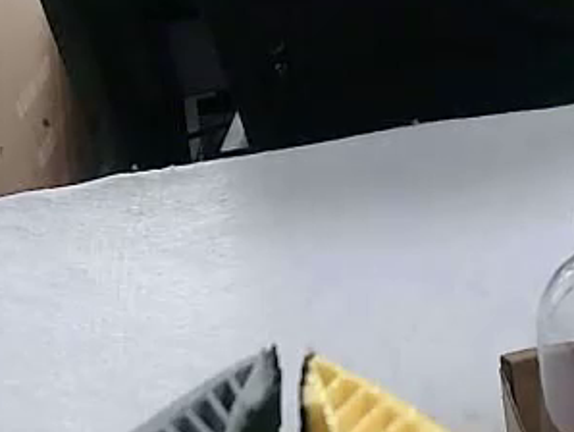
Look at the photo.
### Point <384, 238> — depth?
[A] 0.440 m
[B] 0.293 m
A

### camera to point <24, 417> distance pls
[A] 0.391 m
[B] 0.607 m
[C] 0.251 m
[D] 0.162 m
A

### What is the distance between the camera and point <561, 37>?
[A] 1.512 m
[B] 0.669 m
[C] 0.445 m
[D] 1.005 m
B

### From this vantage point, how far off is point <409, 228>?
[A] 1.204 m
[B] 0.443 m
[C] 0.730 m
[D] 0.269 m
B

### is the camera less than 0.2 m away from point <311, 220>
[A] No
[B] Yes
A

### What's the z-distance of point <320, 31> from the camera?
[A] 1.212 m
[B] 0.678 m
B

